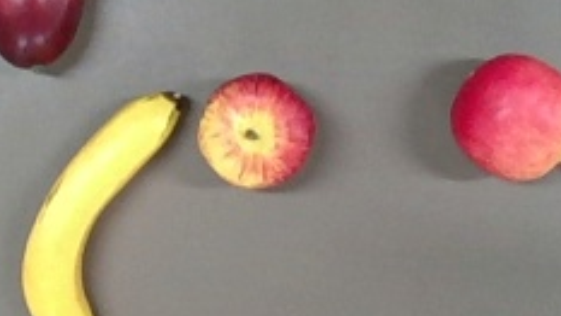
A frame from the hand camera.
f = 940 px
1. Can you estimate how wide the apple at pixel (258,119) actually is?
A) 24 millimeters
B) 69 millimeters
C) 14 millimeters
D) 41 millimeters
B
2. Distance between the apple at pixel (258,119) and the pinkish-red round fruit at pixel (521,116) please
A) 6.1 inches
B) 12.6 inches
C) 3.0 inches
A
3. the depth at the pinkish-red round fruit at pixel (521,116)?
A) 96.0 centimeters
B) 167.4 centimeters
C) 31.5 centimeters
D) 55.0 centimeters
D
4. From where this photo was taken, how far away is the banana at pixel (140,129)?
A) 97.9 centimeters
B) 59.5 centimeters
B
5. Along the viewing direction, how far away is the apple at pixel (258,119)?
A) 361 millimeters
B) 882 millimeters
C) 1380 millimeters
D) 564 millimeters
D
